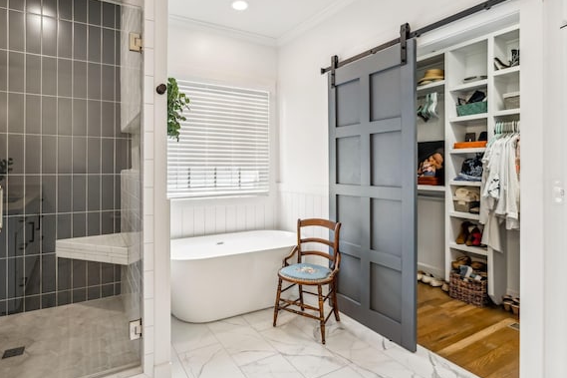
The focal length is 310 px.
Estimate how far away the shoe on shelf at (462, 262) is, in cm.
310.9
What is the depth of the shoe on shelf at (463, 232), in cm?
316.7
